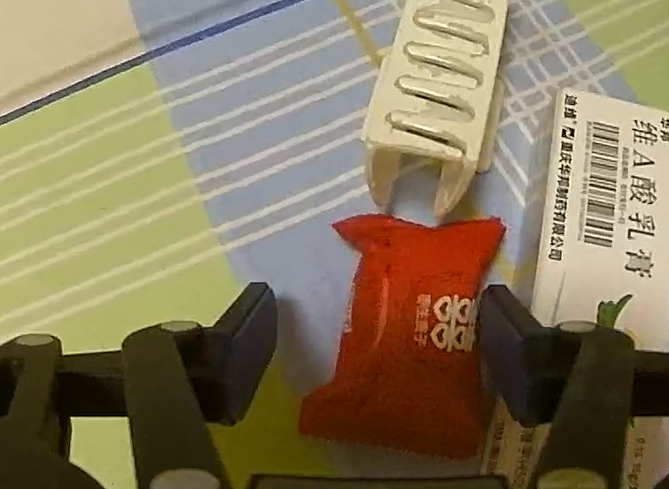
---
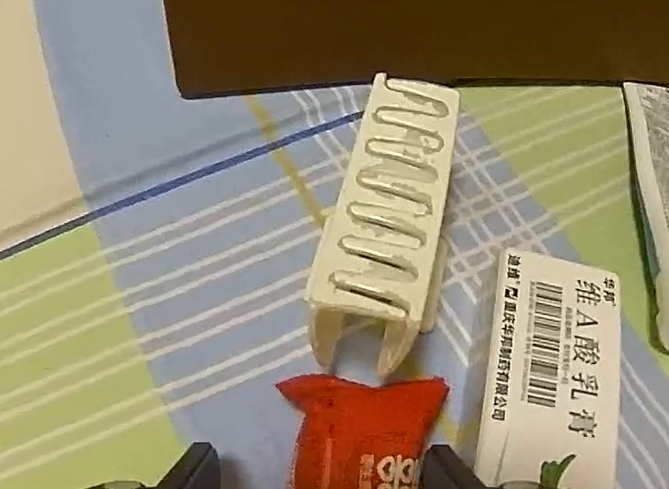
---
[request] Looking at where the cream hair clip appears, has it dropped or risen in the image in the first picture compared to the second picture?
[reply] risen
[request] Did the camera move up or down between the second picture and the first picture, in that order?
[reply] down
